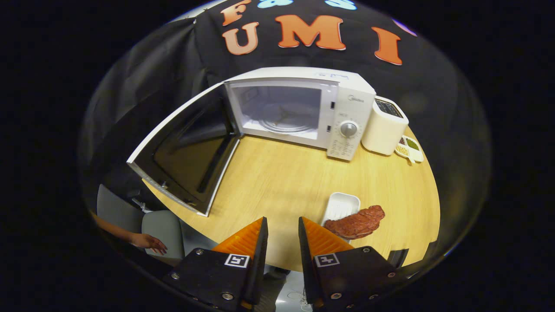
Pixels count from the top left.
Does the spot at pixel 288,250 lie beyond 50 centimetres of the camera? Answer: No
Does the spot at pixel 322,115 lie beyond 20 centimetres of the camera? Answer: Yes
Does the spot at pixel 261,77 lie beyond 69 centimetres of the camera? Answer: No
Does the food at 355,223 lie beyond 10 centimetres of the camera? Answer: Yes
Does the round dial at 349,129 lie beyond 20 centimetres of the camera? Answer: Yes
